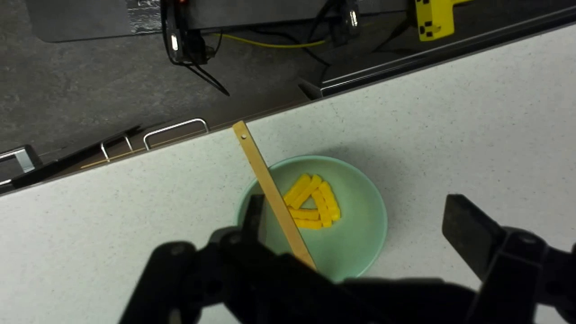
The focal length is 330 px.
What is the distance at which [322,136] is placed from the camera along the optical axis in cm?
41.8

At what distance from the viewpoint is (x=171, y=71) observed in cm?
121.7

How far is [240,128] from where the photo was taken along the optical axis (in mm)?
317

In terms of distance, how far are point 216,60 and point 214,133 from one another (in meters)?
0.88

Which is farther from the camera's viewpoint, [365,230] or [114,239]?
[114,239]

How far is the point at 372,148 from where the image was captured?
1.386 ft

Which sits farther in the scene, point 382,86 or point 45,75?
point 45,75

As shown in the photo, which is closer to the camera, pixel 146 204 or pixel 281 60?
pixel 146 204

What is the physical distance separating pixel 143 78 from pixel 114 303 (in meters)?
0.94

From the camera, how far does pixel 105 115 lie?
125.4cm

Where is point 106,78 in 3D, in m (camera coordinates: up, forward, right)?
(0.310, 1.211, -0.670)

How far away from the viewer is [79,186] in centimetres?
42.7

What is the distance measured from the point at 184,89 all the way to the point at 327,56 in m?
0.55

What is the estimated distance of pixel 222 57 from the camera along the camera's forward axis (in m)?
1.20

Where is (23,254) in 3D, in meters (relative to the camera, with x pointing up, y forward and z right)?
(-0.125, 0.452, -0.363)

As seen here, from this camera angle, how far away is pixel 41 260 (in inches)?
17.95

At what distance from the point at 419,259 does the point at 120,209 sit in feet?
1.36

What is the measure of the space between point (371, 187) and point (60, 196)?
0.39 meters

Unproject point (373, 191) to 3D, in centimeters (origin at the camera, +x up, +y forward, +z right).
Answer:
(-3.0, 35.1, 9.0)

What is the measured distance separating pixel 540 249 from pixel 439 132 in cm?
34.0

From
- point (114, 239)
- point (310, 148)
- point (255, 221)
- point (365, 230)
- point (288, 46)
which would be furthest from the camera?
point (288, 46)

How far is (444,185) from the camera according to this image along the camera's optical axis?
43.6 cm

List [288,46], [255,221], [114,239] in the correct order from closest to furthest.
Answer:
[255,221] < [114,239] < [288,46]
